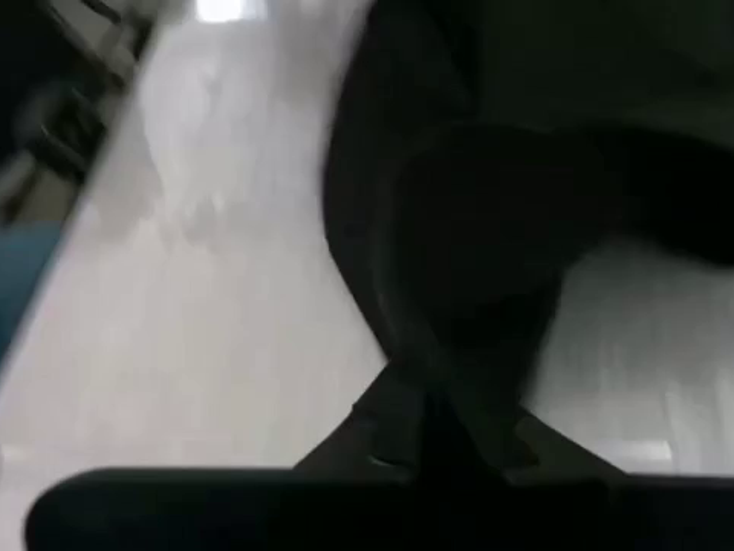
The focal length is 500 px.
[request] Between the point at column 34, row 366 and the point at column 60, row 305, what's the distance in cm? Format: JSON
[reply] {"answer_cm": 3.8}
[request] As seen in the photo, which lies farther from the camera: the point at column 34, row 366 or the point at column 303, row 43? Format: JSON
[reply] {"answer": "point at column 303, row 43"}
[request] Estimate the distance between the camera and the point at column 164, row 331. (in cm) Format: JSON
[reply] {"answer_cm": 25.4}
